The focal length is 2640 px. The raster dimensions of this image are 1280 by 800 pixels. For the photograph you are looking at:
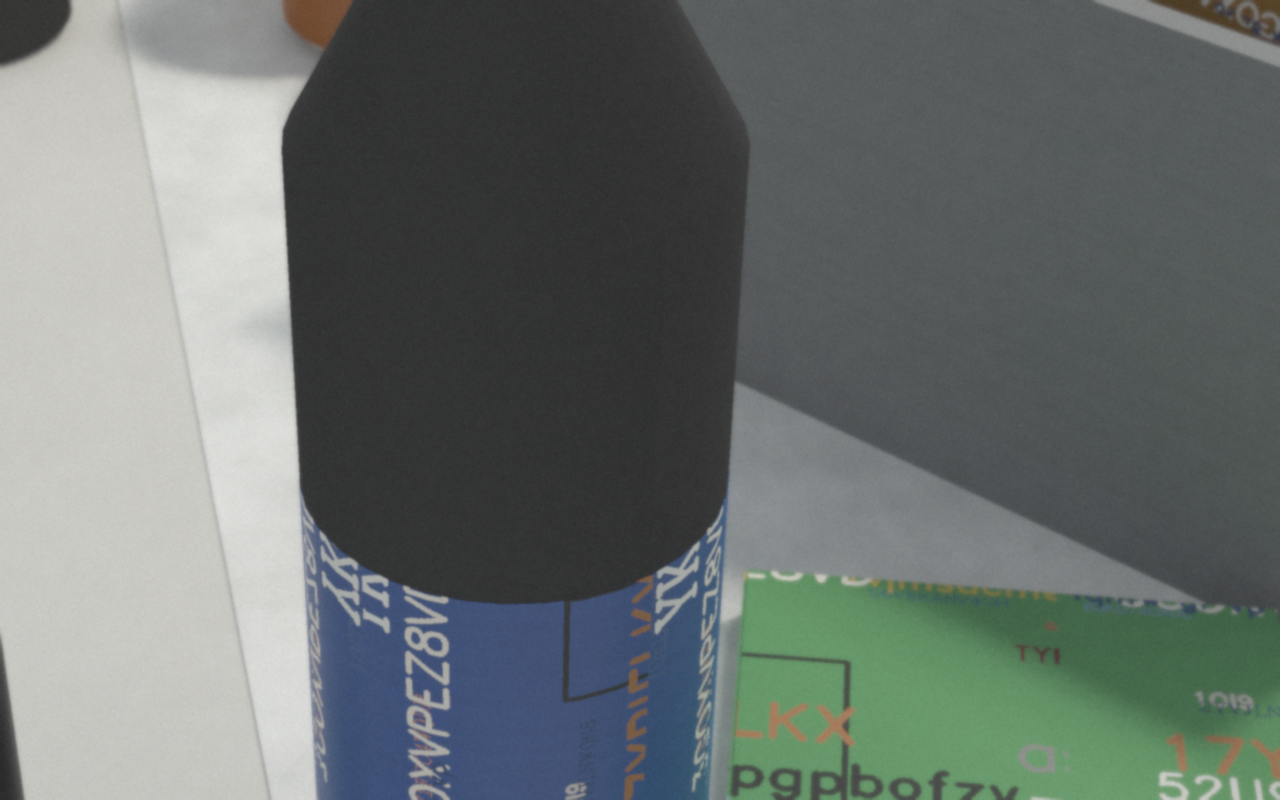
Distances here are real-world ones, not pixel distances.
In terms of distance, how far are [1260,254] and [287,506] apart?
0.289 metres

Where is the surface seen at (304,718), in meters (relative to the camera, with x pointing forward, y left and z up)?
(0.705, 0.090, -0.085)

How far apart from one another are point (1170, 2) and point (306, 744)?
0.336 m

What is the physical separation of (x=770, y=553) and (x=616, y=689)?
0.246 meters

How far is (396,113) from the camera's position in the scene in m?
0.463

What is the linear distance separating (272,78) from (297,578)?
295 mm

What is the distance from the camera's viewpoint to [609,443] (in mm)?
489

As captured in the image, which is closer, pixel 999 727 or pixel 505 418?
pixel 505 418

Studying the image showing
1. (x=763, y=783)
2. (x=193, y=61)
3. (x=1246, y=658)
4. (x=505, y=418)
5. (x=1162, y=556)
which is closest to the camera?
(x=505, y=418)

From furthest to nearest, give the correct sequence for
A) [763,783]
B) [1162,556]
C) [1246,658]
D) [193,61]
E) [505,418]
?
[193,61], [1162,556], [1246,658], [763,783], [505,418]

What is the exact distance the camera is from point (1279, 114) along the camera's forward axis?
66.7 cm

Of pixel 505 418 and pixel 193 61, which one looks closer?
pixel 505 418

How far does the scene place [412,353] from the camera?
1.561 feet

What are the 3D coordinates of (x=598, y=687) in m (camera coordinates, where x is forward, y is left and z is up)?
(0.523, 0.008, -0.057)

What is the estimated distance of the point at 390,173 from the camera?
464 millimetres

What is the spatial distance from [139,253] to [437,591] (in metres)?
0.414

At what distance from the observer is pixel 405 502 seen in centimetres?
49.7

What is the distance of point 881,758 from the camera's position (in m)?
0.675

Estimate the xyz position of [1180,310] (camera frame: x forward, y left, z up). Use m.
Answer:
(0.714, -0.146, 0.024)

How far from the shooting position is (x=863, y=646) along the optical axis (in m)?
0.710

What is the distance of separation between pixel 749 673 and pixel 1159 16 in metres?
0.202

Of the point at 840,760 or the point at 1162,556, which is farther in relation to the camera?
the point at 1162,556

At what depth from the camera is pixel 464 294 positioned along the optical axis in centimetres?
46.5
